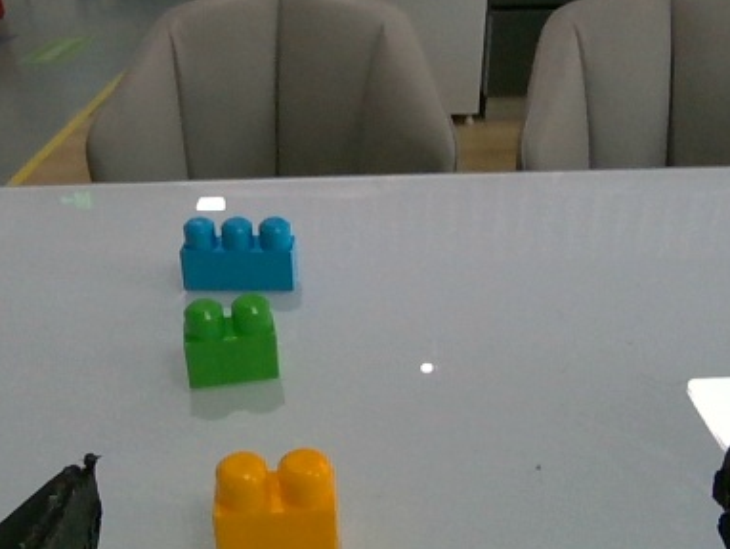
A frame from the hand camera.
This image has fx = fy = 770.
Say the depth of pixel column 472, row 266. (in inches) 27.4 inches
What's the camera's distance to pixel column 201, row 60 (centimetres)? 103.7 centimetres
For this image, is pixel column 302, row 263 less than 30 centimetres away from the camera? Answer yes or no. no
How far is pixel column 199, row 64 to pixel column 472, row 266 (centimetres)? 54.6 centimetres
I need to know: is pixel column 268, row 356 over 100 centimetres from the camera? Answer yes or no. no
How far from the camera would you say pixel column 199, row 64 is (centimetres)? 103.7 centimetres
